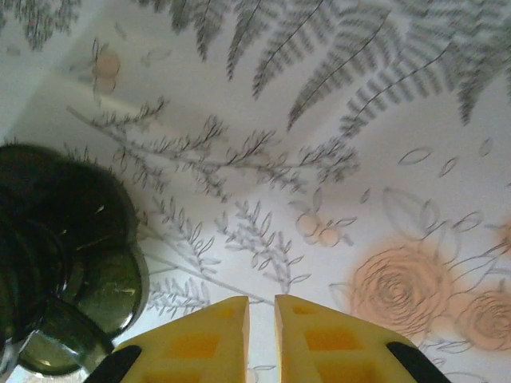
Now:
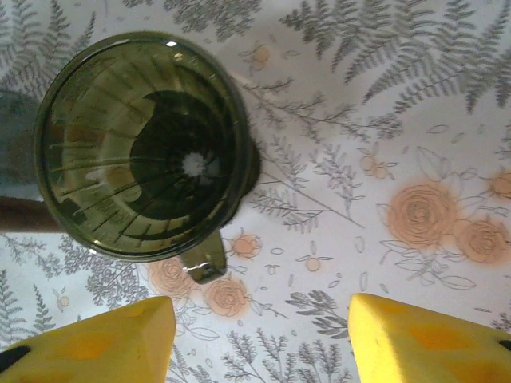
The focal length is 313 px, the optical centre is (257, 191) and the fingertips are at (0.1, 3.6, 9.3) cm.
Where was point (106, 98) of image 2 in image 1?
out of view
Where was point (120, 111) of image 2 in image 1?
out of view
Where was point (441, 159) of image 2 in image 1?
[424, 205]
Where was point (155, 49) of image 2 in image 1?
out of view
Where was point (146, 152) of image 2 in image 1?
out of view
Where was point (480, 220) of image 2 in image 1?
[489, 290]
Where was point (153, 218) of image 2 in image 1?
out of view
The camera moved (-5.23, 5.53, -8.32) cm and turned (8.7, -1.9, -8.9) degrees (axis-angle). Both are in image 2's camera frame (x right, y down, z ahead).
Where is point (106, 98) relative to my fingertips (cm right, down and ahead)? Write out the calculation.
Match in image 1: out of view, so can't triangulate
Depth by eye ≈ 16.5 cm
Right of the camera = (x − centre x) × depth ÷ focal length = (106 − 257) × 16.5 ÷ 313 = -8.0 cm
Down from the camera = (y − centre y) × depth ÷ focal length = (98 − 191) × 16.5 ÷ 313 = -4.9 cm
Offset = (right, down, depth) − fingertips = (-8.0, -4.9, 16.5) − (0.1, 3.6, 9.3) = (-8.1, -8.5, 7.2) cm
Between the fingers? no
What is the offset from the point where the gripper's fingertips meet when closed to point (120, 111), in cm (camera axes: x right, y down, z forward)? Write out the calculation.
Match in image 1: out of view, so can't triangulate
Depth by eye ≈ 17.5 cm
Right of the camera = (x − centre x) × depth ÷ focal length = (120 − 257) × 17.5 ÷ 313 = -7.7 cm
Down from the camera = (y − centre y) × depth ÷ focal length = (111 − 191) × 17.5 ÷ 313 = -4.5 cm
Offset = (right, down, depth) − fingertips = (-7.7, -4.5, 17.5) − (0.1, 3.6, 9.3) = (-7.8, -8.1, 8.2) cm
Between the fingers? no
